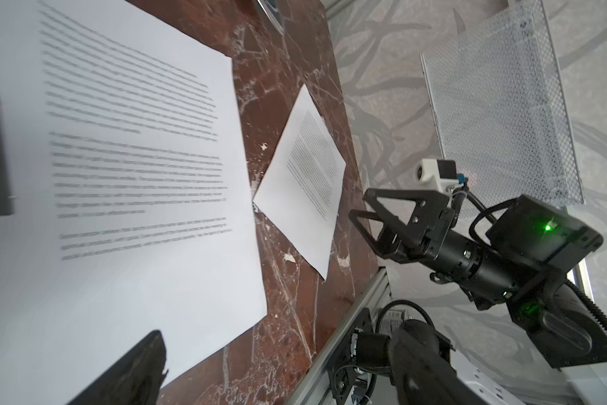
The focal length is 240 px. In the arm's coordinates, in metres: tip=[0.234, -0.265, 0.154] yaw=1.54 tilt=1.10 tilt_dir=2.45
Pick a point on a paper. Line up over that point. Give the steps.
Paper: pixel (122, 252)
Going straight down, the gripper lands at: (130, 320)
Offset right in the picture ≈ -0.014 m
Offset up in the picture ≈ 0.047 m
Picture right, in the arm's axes = (cos(yaw), sin(yaw)) = (cos(1.54), sin(1.54)) = (0.031, 1.000)
Picture up, in the arm's axes = (-sin(yaw), cos(yaw)) = (-1.000, 0.031)
Move = offset right · picture right + offset up · picture up = -0.014 · (0.031, 1.000) + 0.047 · (-1.000, 0.031) = (-0.047, -0.013) m
Target = tip + move = (0.234, -0.265) + (-0.047, -0.013) = (0.187, -0.278) m
Distance to move = √((-0.047)² + (-0.013)²) = 0.049 m
Lined up to begin with (within 0.02 m)? 0.049 ≥ 0.02, so no
